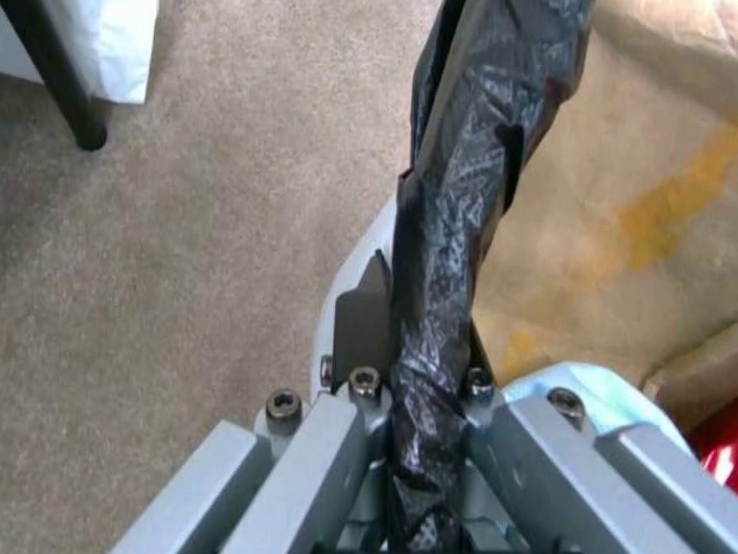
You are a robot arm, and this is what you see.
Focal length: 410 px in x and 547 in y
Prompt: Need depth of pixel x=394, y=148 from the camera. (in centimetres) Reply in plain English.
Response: Depth: 48.8 cm.

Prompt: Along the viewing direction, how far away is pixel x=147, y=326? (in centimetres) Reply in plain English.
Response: 36.8 cm from the camera.

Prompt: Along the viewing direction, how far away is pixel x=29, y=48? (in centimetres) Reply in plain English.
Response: Looks like 27.5 cm.

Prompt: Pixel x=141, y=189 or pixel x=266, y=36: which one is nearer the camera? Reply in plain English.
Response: Pixel x=141, y=189 is in front.

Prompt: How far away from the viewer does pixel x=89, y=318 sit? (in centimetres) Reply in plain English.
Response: Roughly 35.3 cm.

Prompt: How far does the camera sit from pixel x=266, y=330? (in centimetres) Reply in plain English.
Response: I'd estimate 40.5 cm.

